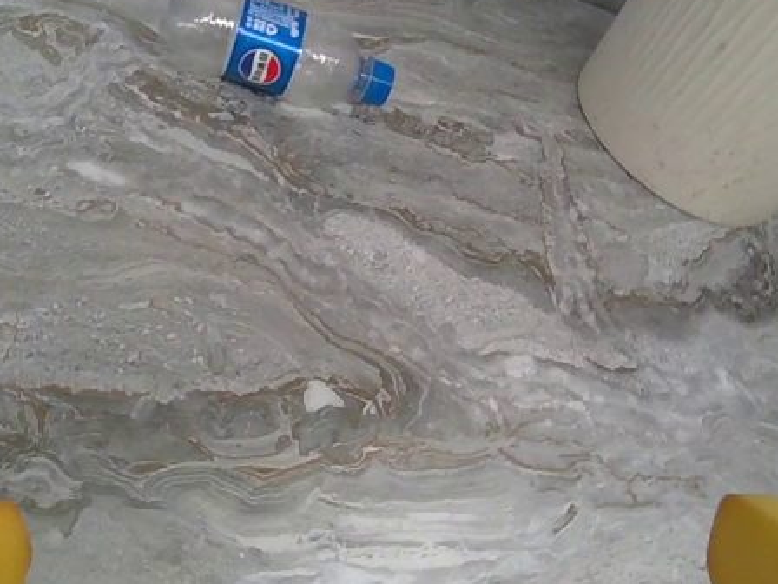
How far sideways, vertically and forward or back is the bottle from the tool tip? Left by 8.5cm, up by 2.9cm, forward by 38.3cm
